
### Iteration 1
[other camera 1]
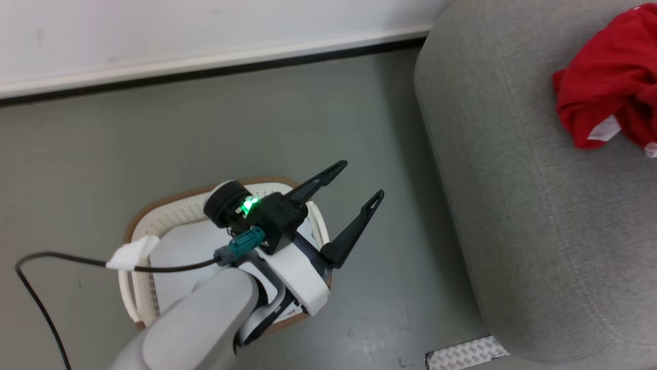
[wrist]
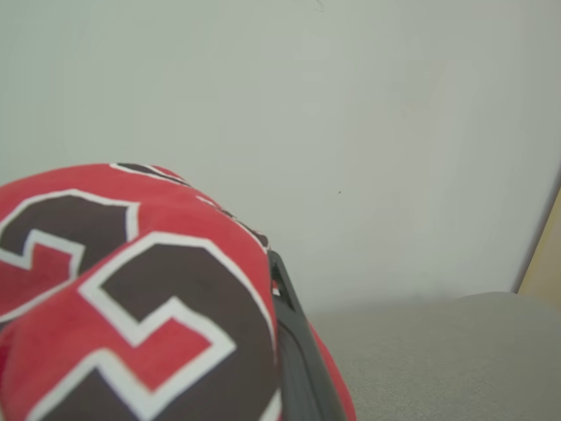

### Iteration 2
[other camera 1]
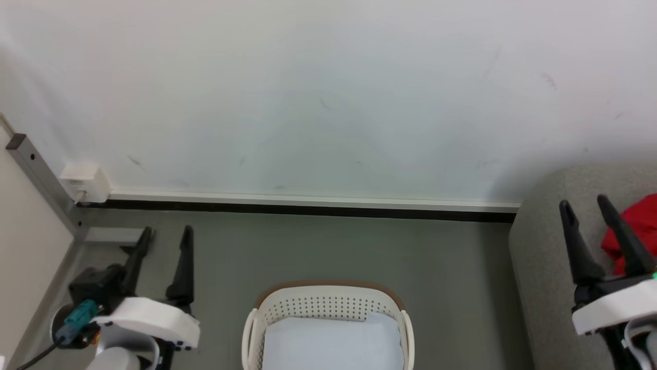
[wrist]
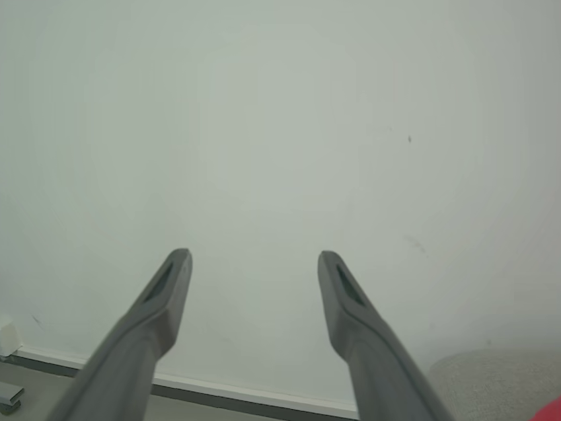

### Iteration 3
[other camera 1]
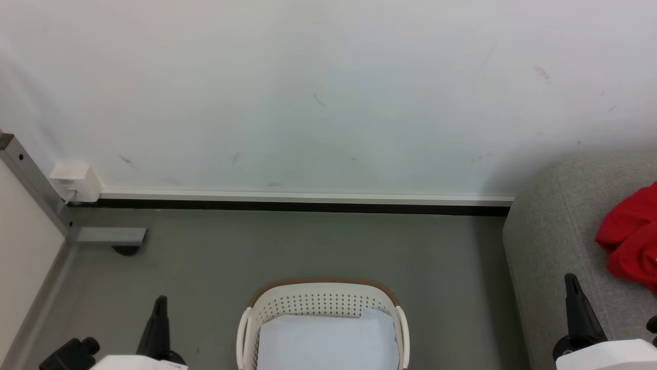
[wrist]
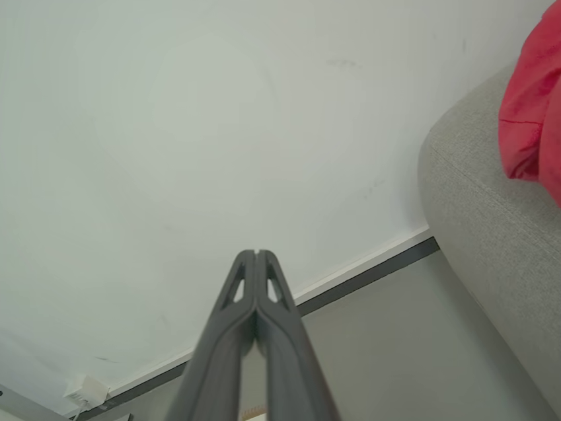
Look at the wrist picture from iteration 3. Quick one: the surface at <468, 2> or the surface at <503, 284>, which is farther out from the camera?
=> The surface at <468, 2>.
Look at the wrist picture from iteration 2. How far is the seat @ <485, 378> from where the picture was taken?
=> 0.366 m.
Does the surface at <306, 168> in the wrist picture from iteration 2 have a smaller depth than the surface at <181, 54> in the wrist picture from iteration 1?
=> No.
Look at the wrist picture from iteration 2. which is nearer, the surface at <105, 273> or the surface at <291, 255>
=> The surface at <291, 255>.
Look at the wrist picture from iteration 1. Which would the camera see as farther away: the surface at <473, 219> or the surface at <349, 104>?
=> The surface at <473, 219>.
